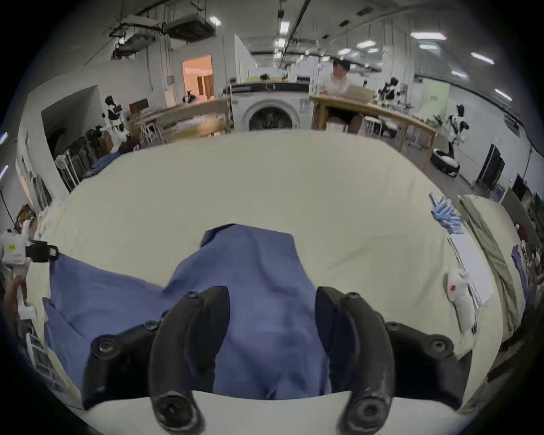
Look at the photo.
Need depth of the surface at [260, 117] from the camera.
43.2 in.
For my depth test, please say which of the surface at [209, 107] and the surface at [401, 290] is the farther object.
The surface at [209, 107].
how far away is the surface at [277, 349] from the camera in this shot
5.5 in.
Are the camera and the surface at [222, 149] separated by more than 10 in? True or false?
True.
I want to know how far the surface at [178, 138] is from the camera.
50.2 in.
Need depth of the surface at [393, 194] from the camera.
14.0 in.
